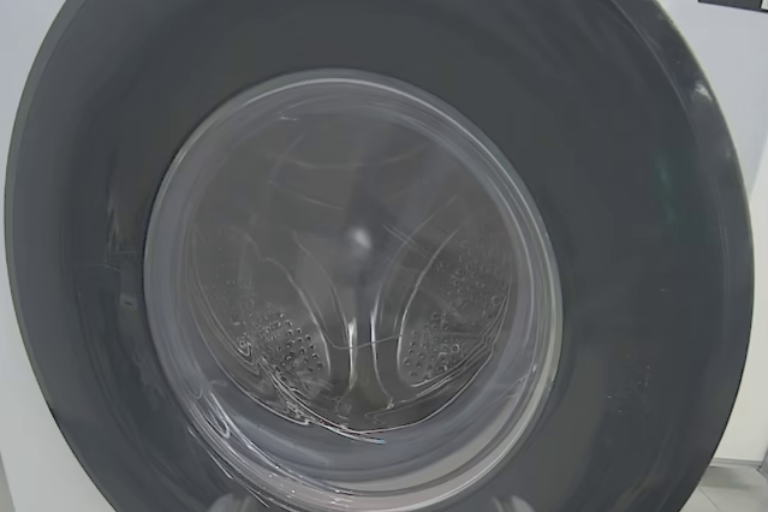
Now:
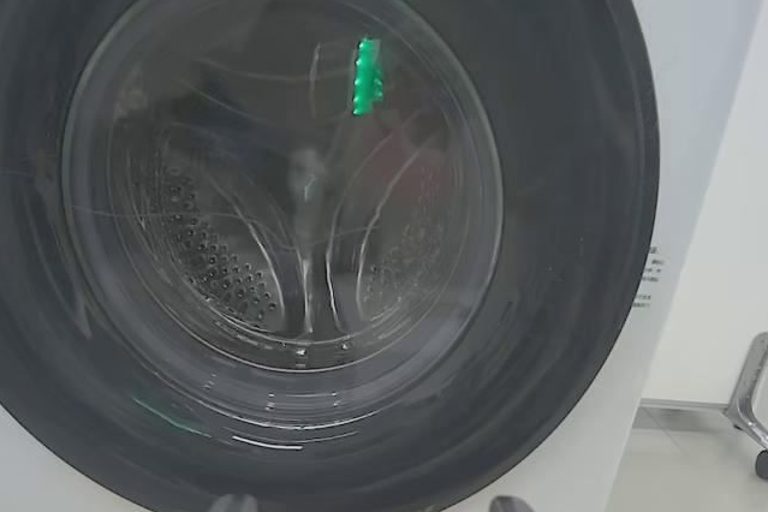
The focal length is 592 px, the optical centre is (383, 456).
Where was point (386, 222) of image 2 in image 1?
[432, 301]
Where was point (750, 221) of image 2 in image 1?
out of view
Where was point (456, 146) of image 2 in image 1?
[496, 235]
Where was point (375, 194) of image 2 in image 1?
[423, 276]
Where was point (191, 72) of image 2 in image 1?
[265, 174]
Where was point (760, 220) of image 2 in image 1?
out of view
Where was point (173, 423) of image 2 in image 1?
[235, 478]
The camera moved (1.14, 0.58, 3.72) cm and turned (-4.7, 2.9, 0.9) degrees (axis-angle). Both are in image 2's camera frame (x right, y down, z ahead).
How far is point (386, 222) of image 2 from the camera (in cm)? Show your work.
In image 1: (432, 301)
Lens distortion: small
Corrected for the turn = (432, 301) rotated by (4.7, -2.9, -0.9) degrees = (400, 248)
Disparity in y = 248 - 222 = 26 px
Pixels from centre = 248 - 456 = -208 px
Depth = (focal length · move down - pixels from centre · move ahead) / disparity = (592 · 0.58 - (-208) · 3.72) / 26 = (343.36 - (-773.76)) / 26 = 1117.12 / 26 = 43.0 cm
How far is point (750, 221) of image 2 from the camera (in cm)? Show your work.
In image 1: out of view, so can't triangulate
Estimated depth ≈ 96.7 cm
